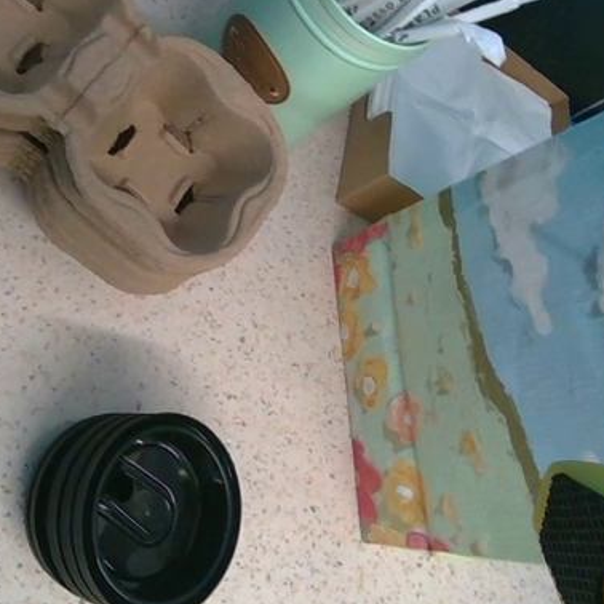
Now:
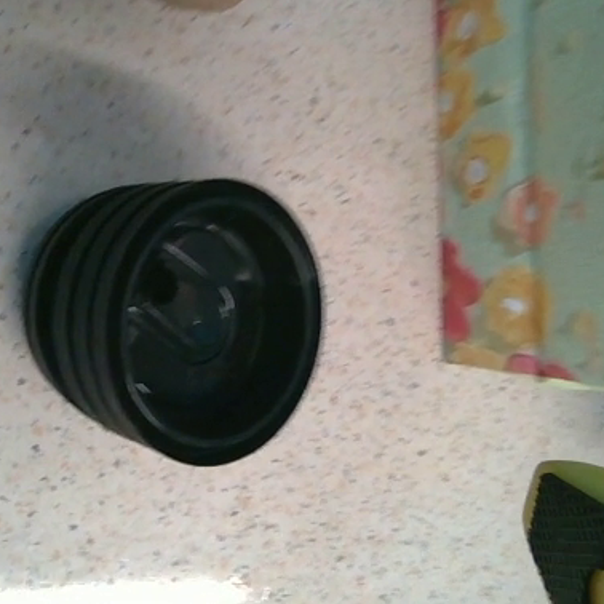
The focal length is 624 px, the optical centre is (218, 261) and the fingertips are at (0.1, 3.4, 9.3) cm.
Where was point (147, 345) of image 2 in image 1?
[112, 533]
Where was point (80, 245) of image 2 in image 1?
[67, 460]
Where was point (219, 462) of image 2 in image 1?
out of view
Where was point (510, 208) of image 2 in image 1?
[393, 414]
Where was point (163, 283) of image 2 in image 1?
[124, 486]
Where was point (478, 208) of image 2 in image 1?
[373, 414]
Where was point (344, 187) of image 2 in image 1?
[269, 402]
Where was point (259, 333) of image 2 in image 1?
[196, 521]
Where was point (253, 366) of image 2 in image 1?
[191, 547]
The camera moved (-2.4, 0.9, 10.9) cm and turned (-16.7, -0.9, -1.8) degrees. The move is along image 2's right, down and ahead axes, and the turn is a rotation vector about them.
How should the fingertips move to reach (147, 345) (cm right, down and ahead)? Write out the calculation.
Same point in image 1: (112, 533)
Lens distortion: small, but the parallax is too slight for a reliable depth
Depth by eye: about 20.4 cm
Right of the camera = (x - centre x) * depth / focal length = (147 - 218) * 20.4 / 624 = -2.3 cm
Down from the camera = (y - centre y) * depth / focal length = (345 - 261) * 20.4 / 624 = 2.7 cm
From the fingertips = (right, down, depth) - fingertips = (-2.3, 2.7, 20.4) - (0.1, 3.4, 9.3) = (-2.4, -0.7, 11.1) cm
Between the fingers? no
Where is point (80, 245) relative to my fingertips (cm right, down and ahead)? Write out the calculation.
Same point in image 1: (67, 460)
Lens distortion: small, but the parallax is too slight for a reliable depth
Depth by eye: about 20.0 cm
Right of the camera = (x - centre x) * depth / focal length = (80 - 218) * 20.0 / 624 = -4.4 cm
Down from the camera = (y - centre y) * depth / focal length = (245 - 261) * 20.0 / 624 = -0.5 cm
From the fingertips = (right, down, depth) - fingertips = (-4.4, -0.5, 20.0) - (0.1, 3.4, 9.3) = (-4.5, -3.9, 10.7) cm
Between the fingers? no
